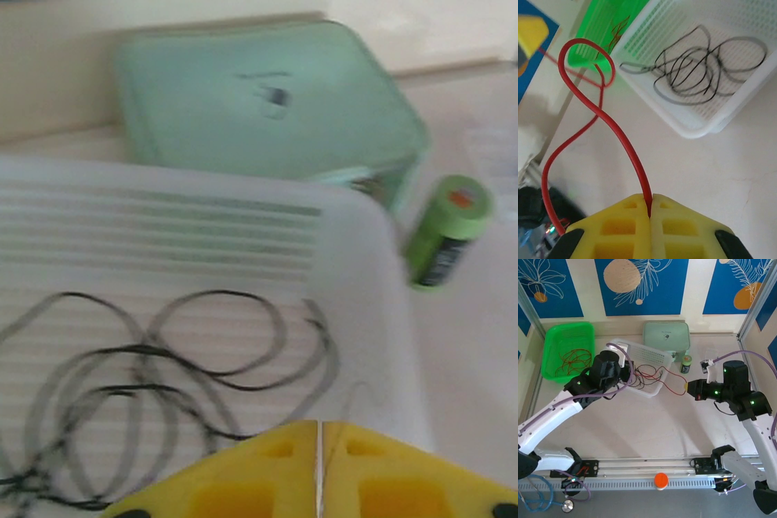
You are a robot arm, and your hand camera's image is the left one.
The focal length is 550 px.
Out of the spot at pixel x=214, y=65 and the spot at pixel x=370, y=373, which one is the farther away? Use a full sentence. Between the spot at pixel x=214, y=65 and the spot at pixel x=370, y=373, the one lying at greater depth is the spot at pixel x=214, y=65.
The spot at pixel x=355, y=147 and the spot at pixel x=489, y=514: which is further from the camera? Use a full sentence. Of the spot at pixel x=355, y=147 and the spot at pixel x=489, y=514, the one sitting further away is the spot at pixel x=355, y=147.
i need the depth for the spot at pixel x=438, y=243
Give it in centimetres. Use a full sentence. Measured from the camera, the spot at pixel x=438, y=243 is 44cm away.
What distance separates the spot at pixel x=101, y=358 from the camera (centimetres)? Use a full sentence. Seen from the camera, the spot at pixel x=101, y=358 lies at a depth of 42cm.
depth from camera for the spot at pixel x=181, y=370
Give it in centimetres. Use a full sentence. The spot at pixel x=181, y=370 sits 42cm from the camera.
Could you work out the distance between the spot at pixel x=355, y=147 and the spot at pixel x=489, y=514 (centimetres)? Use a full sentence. In the real scene, the spot at pixel x=355, y=147 and the spot at pixel x=489, y=514 are separated by 43cm, point to point.
